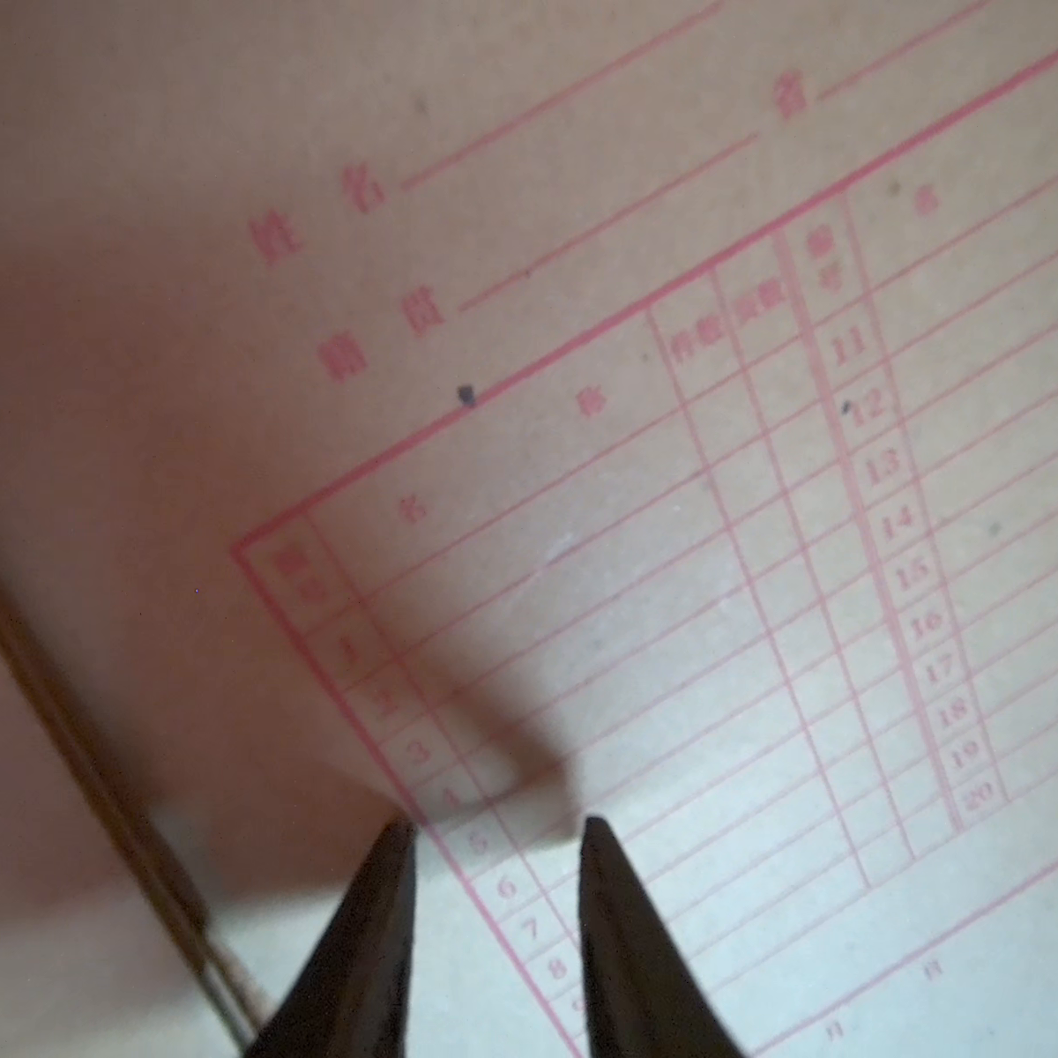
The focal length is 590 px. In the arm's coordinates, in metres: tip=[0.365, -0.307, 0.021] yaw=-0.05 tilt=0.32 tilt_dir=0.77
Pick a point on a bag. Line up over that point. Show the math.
Bag: pixel (640, 458)
Spot straight below the gripper: (486, 841)
Gap right in the image ≈ 0.023 m
Gap up in the image ≈ 0.058 m
Image right, in the arm's axes = (cos(yaw), sin(yaw)) = (cos(-0.05), sin(-0.05)) = (0.999, -0.050)
Image up, in the arm's axes = (-sin(yaw), cos(yaw)) = (0.050, 0.999)
Move = gap right * image right + gap up * image up = 0.023 * (0.999, -0.050) + 0.058 * (0.050, 0.999) = (0.026, 0.057) m
New position = tip + move = (0.365, -0.307) + (0.026, 0.057) = (0.391, -0.250) m
Length of the move = sqrt(0.026^2 + 0.057^2) = 0.063 m
Lined up before moving (within 0.02 m)? 0.063 >= 0.02, so no
